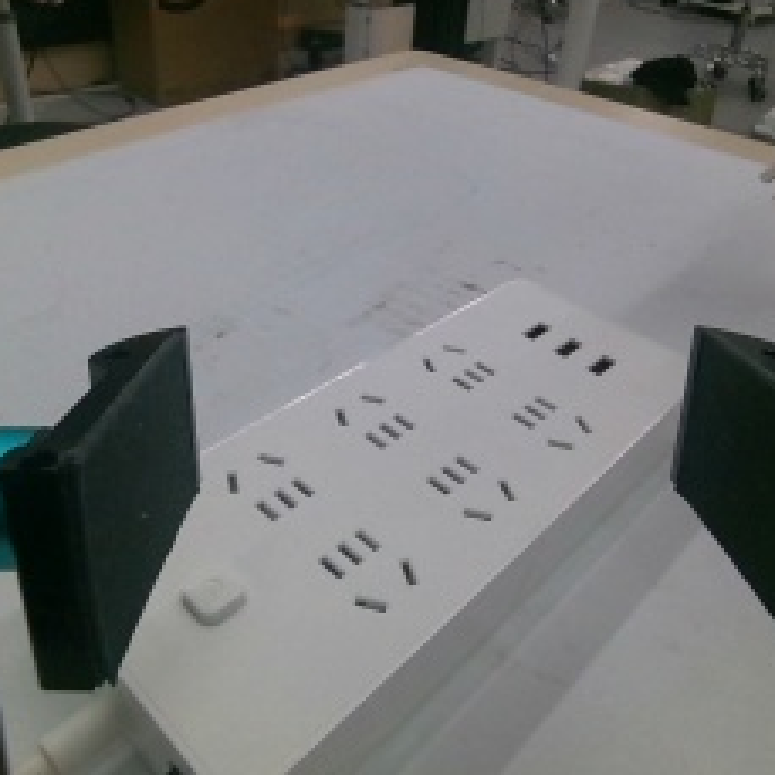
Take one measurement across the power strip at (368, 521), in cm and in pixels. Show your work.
Physical size: about 8.9 cm
Opposite edges: (268, 420), (485, 638)
Apparent size = sqrt((485 - 268)^2 + (638 - 420)^2) = 308 px
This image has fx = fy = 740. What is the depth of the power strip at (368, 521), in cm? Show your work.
Depth = focal length * physical size / apparent size = 740 * 8.9 / 308 = 21.4 cm
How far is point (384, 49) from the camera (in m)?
2.344
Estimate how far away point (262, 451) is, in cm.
21.7
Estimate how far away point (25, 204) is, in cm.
40.4
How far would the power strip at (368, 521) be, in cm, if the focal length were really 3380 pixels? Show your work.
Depth = focal length * physical size / apparent size = 3380 * 8.9 / 308 = 97.7 cm
